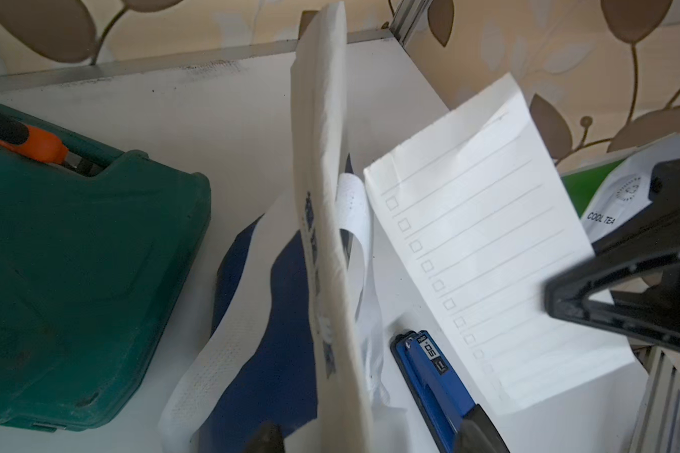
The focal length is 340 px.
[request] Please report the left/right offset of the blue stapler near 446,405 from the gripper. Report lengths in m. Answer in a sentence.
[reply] In the left-right direction, the blue stapler near 446,405 is displaced from the claw by 0.074 metres to the right.
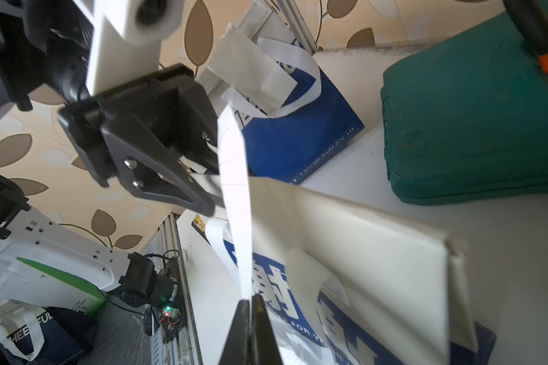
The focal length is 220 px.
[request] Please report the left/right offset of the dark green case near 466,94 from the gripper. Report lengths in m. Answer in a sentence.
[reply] In the left-right direction, the dark green case near 466,94 is displaced from the claw by 0.268 metres to the right.
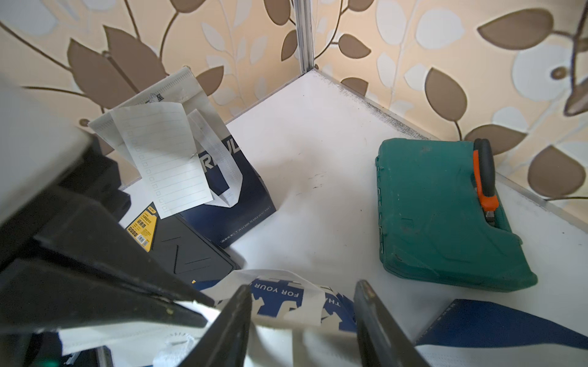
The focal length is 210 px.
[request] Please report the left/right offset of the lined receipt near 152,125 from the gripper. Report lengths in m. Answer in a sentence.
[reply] In the left-right direction, the lined receipt near 152,125 is displaced from the claw by 0.168 metres to the left.
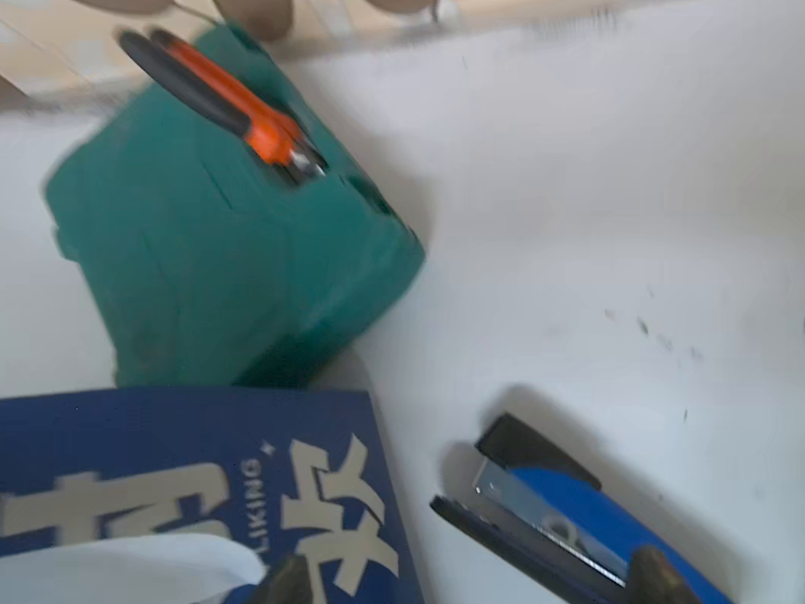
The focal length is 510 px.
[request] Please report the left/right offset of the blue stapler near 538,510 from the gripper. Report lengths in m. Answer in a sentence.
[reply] In the left-right direction, the blue stapler near 538,510 is displaced from the claw by 0.040 metres to the right.
